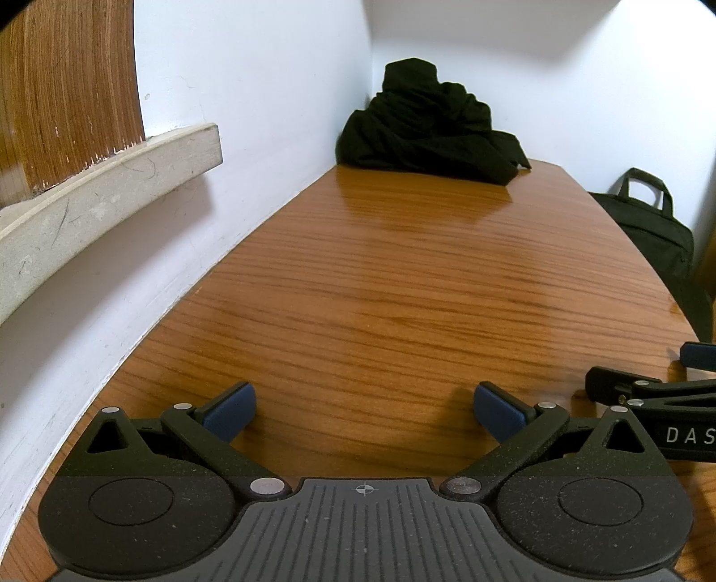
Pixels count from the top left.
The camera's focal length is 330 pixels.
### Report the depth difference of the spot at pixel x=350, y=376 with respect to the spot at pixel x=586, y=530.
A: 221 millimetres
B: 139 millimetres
B

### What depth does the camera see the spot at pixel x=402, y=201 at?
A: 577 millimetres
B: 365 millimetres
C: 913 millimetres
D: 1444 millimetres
B

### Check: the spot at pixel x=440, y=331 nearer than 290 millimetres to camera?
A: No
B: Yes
B

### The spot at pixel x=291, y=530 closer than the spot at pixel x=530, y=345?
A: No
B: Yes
B

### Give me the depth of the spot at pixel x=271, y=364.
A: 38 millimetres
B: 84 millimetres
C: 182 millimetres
C

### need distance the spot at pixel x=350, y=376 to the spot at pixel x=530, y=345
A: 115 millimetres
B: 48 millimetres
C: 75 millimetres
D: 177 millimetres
A

